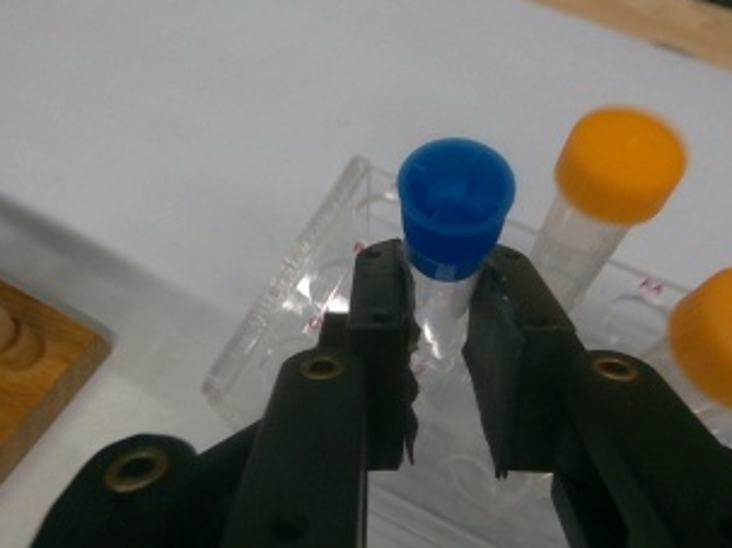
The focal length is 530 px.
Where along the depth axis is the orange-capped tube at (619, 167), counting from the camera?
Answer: 0.09 meters
